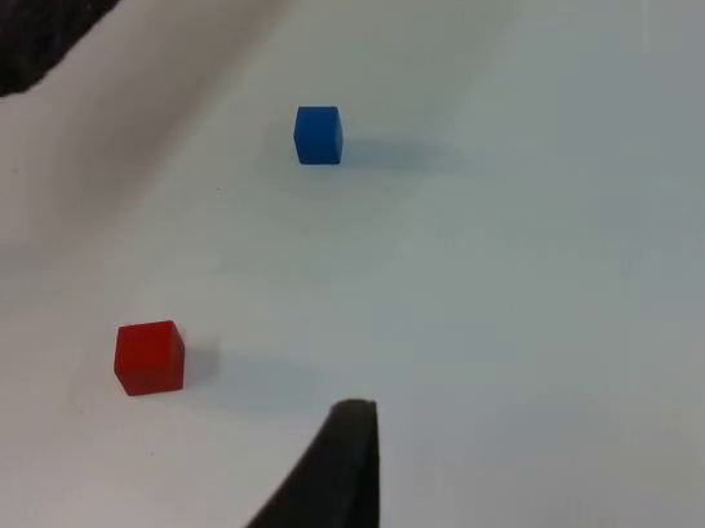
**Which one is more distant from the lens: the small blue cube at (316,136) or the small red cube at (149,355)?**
The small blue cube.

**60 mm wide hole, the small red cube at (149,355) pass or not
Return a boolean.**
True

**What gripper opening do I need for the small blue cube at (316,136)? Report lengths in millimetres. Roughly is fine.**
Around 34 mm.

